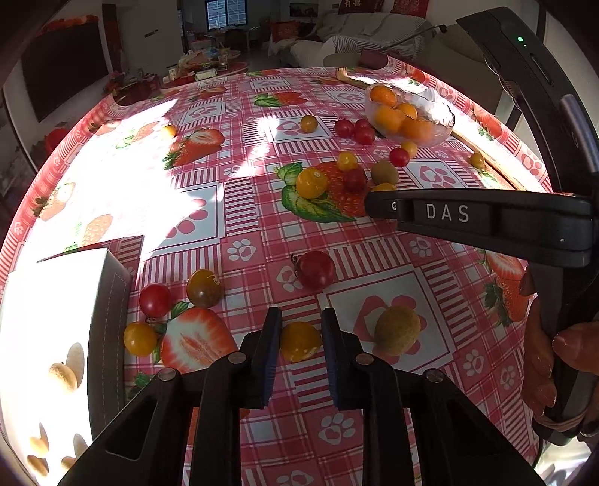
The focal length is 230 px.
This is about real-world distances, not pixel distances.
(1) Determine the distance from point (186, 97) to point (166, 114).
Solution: 91 mm.
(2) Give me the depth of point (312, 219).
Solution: 170 mm.
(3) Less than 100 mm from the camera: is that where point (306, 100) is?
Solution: No.
